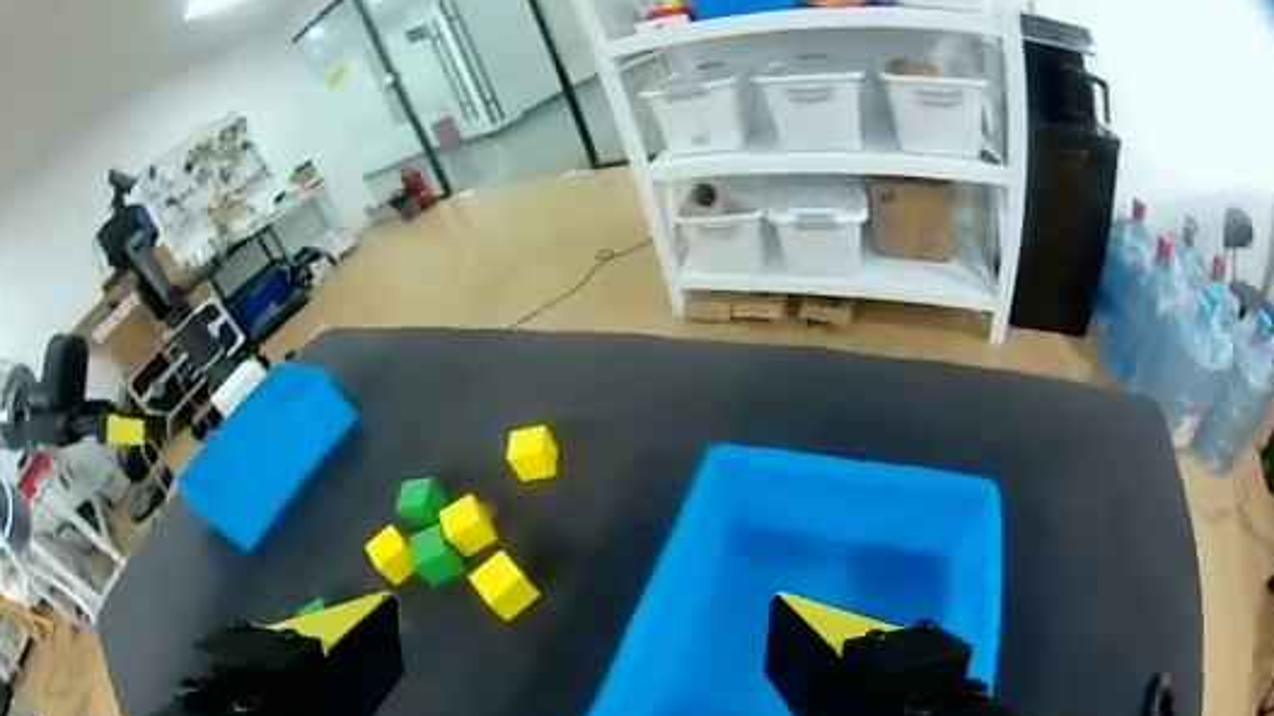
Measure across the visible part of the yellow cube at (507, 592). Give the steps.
True size ≈ 4.1 cm
Opposite edges: (484, 564), (523, 611)
Apparent size = √((523 - 484)² + (611 - 564)²) = 61 px
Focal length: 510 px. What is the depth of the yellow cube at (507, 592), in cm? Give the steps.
Distance = focal length × true size / apparent size = 510 × 4.1 / 61 = 34.3 cm
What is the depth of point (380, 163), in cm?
416.1
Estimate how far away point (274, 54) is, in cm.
304.5
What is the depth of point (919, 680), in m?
0.063
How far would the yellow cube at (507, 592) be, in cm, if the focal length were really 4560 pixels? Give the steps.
Distance = focal length × true size / apparent size = 4560 × 4.1 / 61 = 306.5 cm
